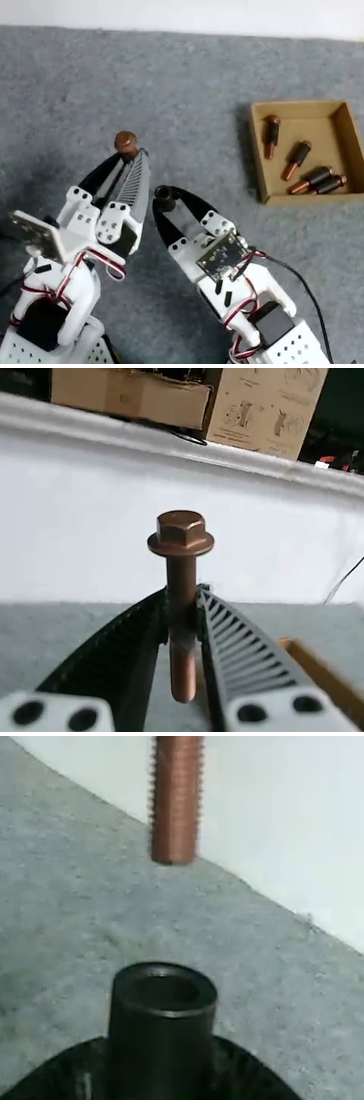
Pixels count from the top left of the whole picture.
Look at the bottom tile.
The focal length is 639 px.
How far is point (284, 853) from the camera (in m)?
0.519
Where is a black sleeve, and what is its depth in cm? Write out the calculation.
Pixel: (160, 1066)
Edges: (102, 1057), (210, 1083)
Apparent span = sqrt((210 - 102)**2 + (1083 - 1057)**2) = 111 px
Real span ~ 2.0 cm
Depth = focal length * real span / apparent span = 639 * 2.0 / 111 = 11.5 cm
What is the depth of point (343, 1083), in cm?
35.1
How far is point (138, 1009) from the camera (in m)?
0.108
